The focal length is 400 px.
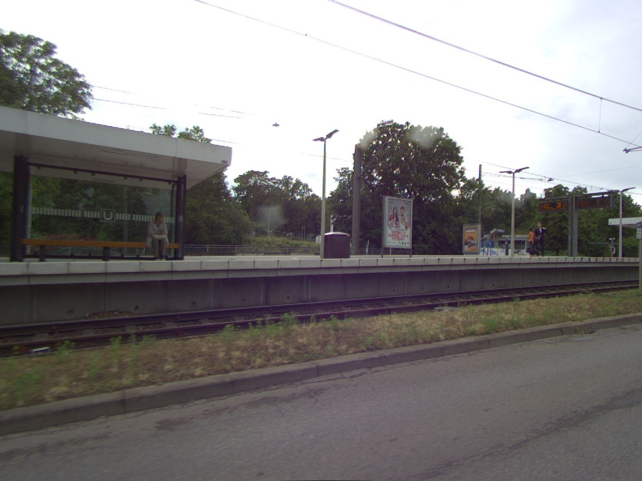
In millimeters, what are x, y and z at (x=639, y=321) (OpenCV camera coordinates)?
(6804, 1661, 8264)

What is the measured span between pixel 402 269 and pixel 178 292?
6.71 metres

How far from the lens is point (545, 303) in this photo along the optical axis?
8558mm

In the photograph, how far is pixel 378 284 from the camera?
1193 cm

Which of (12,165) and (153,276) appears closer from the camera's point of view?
(153,276)

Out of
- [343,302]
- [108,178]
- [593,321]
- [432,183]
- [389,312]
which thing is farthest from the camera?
[432,183]

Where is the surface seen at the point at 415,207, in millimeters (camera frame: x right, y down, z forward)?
(10662, -3523, 44150)

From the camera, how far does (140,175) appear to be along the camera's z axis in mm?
10685

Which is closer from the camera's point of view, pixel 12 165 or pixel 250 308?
pixel 250 308

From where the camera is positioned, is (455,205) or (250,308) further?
(455,205)

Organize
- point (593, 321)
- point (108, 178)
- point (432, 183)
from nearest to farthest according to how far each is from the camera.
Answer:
point (593, 321)
point (108, 178)
point (432, 183)

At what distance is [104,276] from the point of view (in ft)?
25.5

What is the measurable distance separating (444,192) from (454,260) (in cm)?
3071

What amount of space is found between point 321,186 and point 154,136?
20.1 feet

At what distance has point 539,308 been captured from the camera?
8.04m

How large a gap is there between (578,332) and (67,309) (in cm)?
971

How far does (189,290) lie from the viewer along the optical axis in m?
9.14

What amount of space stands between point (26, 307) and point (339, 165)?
37.2m

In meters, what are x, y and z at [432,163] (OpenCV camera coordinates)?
(11.83, -7.80, 41.54)

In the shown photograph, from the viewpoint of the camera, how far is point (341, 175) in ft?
143

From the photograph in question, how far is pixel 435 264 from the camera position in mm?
12310

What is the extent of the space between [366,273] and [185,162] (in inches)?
227

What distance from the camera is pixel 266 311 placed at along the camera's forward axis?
8514mm
